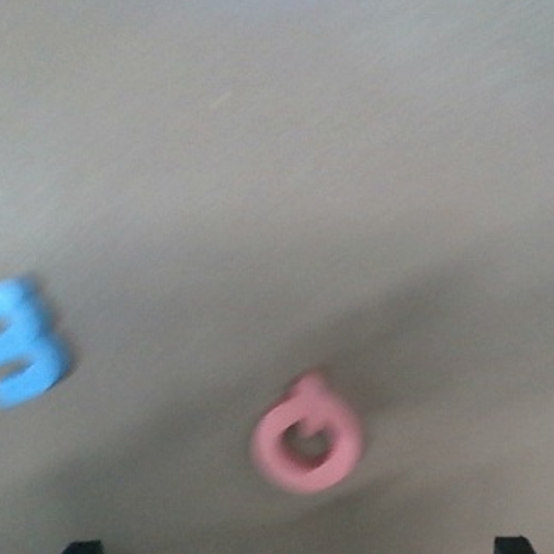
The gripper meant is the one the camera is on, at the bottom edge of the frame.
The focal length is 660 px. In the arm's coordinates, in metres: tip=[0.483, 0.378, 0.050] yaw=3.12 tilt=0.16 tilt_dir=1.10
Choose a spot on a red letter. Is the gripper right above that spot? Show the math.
Red letter: pixel (305, 435)
Where the gripper would land: (320, 452)
Offset right in the picture ~ -0.006 m
Offset up in the picture ~ 0.004 m
Picture right, in the arm's axes = (cos(yaw), sin(yaw)) = (cos(3.12), sin(3.12)) = (-1.000, 0.022)
Picture up, in the arm's axes = (-sin(yaw), cos(yaw)) = (-0.022, -1.000)
Move = offset right * picture right + offset up * picture up = -0.006 * (-1.000, 0.022) + 0.004 * (-0.022, -1.000) = (0.006, -0.004) m
New position = tip + move = (0.483, 0.378) + (0.006, -0.004) = (0.489, 0.374) m
Length of the move = sqrt(0.006**2 + (-0.004)**2) = 0.007 m
Lined up (within 0.02 m)? 0.007 < 0.02, so yes
